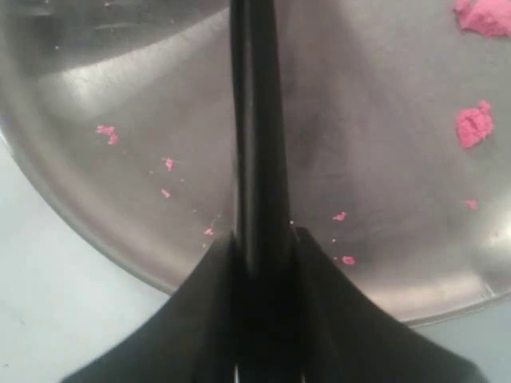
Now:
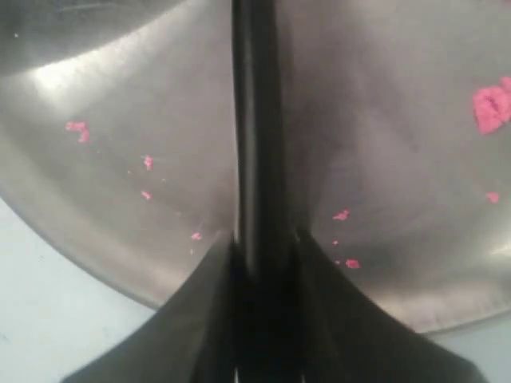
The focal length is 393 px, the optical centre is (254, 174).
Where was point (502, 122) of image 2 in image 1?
[480, 139]
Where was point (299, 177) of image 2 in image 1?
[303, 181]
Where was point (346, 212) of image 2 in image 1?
[343, 214]
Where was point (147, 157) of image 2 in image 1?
[168, 159]
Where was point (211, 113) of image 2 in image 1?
[227, 122]
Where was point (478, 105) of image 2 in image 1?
[459, 124]
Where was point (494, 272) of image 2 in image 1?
[472, 269]
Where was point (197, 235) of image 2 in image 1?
[210, 231]
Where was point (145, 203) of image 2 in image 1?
[164, 200]
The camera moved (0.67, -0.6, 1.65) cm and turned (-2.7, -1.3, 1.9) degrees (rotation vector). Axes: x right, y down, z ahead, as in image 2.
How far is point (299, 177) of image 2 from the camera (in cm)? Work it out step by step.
In image 1: (303, 181)
Lens distortion: small
Corrected for the turn = (303, 181) rotated by (2.7, 1.3, -1.9) degrees = (312, 161)
Parallax in y = 161 - 177 = -16 px
Pixels from centre = 161 - 174 = -13 px
Depth = (focal length * move down - pixels from centre * move ahead) / parallax = (393 * (-0.6) - (-13) * 1.65) / (-16) = (-235.8 - (-21.45)) / (-16) = -214.35 / (-16) = 13.4 cm
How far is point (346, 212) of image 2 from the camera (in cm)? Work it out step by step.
In image 1: (343, 214)
Lens distortion: small
Corrected for the turn = (343, 214) rotated by (2.7, 1.3, -1.9) degrees = (353, 192)
Parallax in y = 192 - 212 = -20 px
Pixels from centre = 192 - 174 = 18 px
Depth = (focal length * move down - pixels from centre * move ahead) / parallax = (393 * (-0.6) - 18 * 1.65) / (-20) = (-235.8 - 29.7) / (-20) = -265.5 / (-20) = 13.3 cm
